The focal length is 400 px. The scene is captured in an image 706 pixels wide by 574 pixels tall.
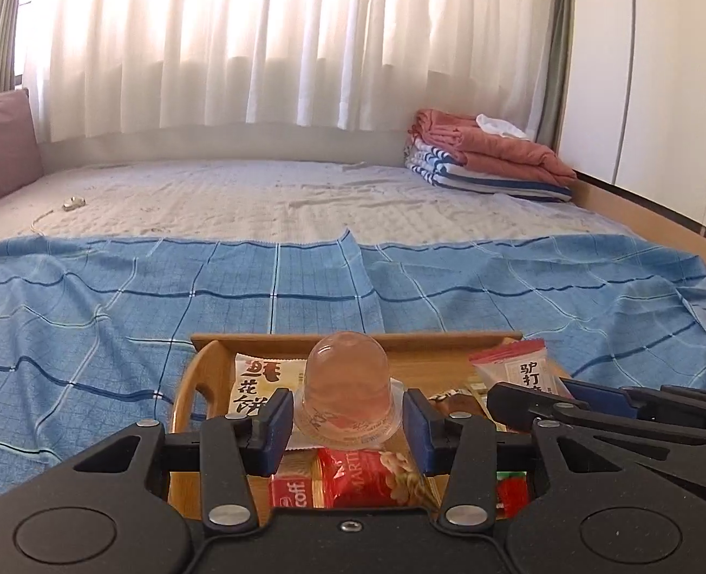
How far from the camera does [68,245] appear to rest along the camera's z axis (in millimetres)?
571

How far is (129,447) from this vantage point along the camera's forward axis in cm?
8.1

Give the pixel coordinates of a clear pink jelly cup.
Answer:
(347, 386)

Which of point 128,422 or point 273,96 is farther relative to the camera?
point 273,96

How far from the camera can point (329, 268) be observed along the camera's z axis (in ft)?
1.97

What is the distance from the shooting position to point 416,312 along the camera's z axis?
0.52 m

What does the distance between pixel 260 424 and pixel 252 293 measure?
418mm

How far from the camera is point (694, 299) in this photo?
0.61 m

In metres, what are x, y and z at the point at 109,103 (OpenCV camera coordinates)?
(-0.920, -0.706, 1.221)

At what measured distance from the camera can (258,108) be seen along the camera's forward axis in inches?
53.90

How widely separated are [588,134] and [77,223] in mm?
1640

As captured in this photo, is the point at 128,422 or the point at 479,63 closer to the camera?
the point at 128,422

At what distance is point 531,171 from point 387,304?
1.03 meters

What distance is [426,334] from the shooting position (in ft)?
1.44

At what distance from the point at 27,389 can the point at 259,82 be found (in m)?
1.35

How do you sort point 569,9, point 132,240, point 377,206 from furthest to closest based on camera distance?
point 569,9
point 377,206
point 132,240

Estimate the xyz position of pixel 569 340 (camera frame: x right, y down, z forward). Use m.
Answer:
(0.290, 0.070, 0.483)

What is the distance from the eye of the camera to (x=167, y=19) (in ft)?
3.71
